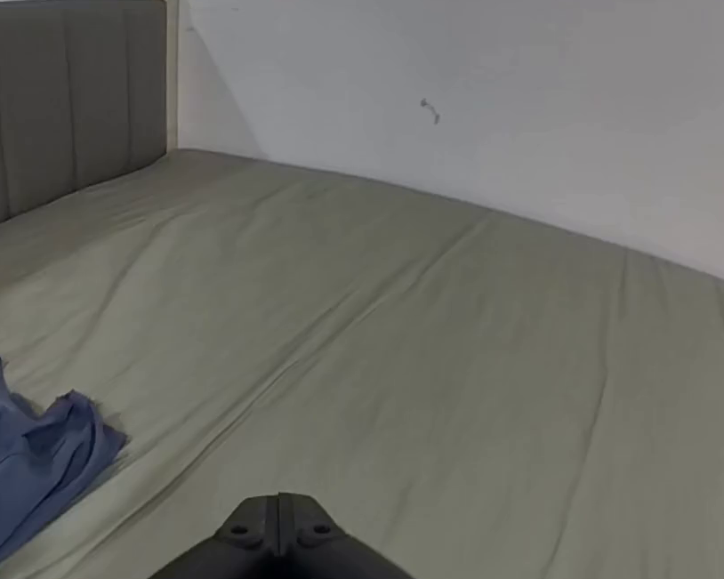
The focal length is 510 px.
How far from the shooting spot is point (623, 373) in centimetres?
54.9

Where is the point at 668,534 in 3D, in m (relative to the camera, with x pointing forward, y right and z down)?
(0.350, 0.267, 0.200)

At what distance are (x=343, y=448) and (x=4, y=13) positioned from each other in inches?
30.38

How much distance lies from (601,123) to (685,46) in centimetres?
23.4

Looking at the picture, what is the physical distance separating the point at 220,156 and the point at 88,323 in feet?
2.193

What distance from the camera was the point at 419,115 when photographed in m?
0.973

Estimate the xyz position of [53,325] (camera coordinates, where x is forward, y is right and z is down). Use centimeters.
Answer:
(45.7, -31.8, 3.7)

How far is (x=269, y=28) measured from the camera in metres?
0.961

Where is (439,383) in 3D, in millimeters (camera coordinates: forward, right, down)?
(485, 77, 91)

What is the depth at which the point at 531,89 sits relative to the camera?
2.926 ft

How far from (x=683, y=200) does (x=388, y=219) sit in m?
0.612

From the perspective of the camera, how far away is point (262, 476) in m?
0.353

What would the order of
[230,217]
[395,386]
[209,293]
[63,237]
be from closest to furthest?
1. [395,386]
2. [209,293]
3. [63,237]
4. [230,217]

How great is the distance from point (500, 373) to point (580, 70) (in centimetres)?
65.3

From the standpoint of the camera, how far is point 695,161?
0.852m

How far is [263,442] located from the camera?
38.3 cm

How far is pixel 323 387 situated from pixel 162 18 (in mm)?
900

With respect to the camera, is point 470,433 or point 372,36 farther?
point 372,36

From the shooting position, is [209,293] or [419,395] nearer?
[419,395]

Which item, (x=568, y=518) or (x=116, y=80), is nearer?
(x=568, y=518)

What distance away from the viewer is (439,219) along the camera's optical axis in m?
0.885

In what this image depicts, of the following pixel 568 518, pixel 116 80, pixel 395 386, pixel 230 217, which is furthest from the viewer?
pixel 116 80

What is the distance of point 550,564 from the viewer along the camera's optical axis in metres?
0.320
